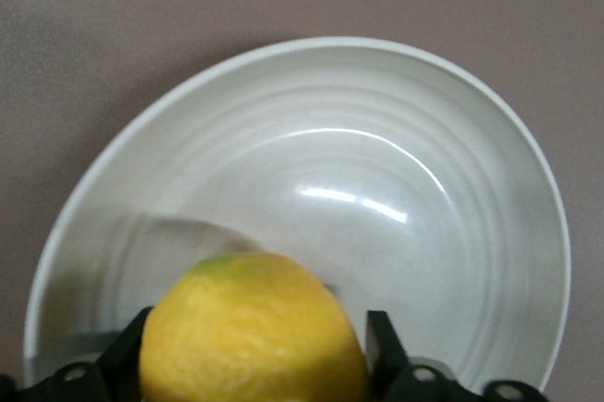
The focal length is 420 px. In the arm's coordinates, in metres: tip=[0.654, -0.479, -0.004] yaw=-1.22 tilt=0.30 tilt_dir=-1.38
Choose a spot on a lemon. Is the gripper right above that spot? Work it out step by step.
Lemon: at (251, 349)
Going straight down, the gripper lands at: (265, 336)
Gap right in the image ≈ -0.016 m
Gap up in the image ≈ 0.027 m (measured in the arm's xy plane; from this camera angle, the point appears below the landing spot)
Image right, in the arm's axes = (cos(yaw), sin(yaw)) = (cos(-1.22), sin(-1.22)) = (0.344, -0.939)
Image up, in the arm's axes = (-sin(yaw), cos(yaw)) = (0.939, 0.344)
Move = gap right × image right + gap up × image up = -0.016 × (0.344, -0.939) + 0.027 × (0.939, 0.344) = (0.020, 0.024) m
Target = tip + move = (0.654, -0.479) + (0.020, 0.024) = (0.674, -0.455) m
Length of the move = √(0.020² + 0.024²) = 0.031 m
Lined up (within 0.02 m)? 0.031 ≥ 0.02, so no
